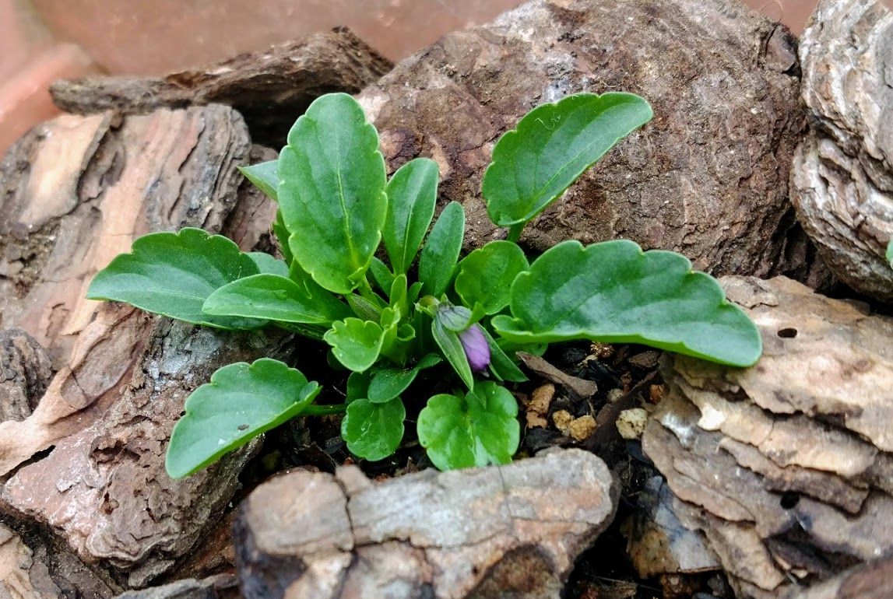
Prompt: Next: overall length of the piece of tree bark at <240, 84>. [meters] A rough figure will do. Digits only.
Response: 0.06

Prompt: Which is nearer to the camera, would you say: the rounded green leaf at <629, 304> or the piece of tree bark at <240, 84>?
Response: rounded green leaf

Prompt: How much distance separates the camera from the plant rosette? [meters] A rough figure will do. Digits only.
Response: 0.16

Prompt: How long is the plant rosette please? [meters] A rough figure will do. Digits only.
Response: 0.09

